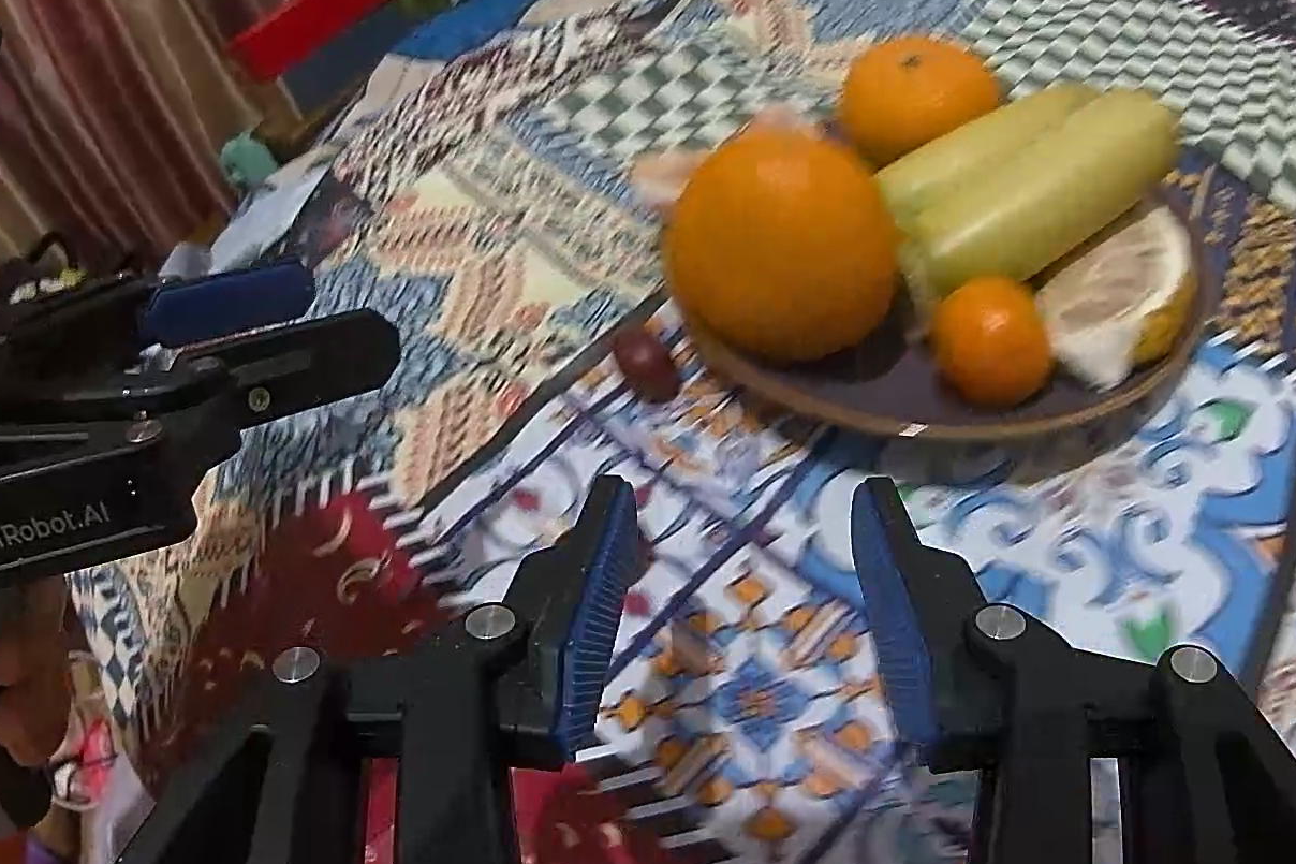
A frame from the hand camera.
Claim one: the smaller mandarin at pixel (992, 349) is longer than the orange at pixel (778, 243). Claim two: the smaller mandarin at pixel (992, 349) is shorter than the orange at pixel (778, 243). Which one can be rejected, claim one or claim two?
claim one
Switching this landscape shot to portrait by rotating it 90 degrees to the right, is the orange at pixel (778, 243) above or below the smaller mandarin at pixel (992, 349)?
above
If told to leave out the narrower object, which of the orange at pixel (778, 243) or the smaller mandarin at pixel (992, 349) would you keep?
the orange
If a robot sorting these two by position mixed up its rule and ordered them right-to-left instead of left-to-right, which comes first, the smaller mandarin at pixel (992, 349) or the orange at pixel (778, 243)?
the smaller mandarin
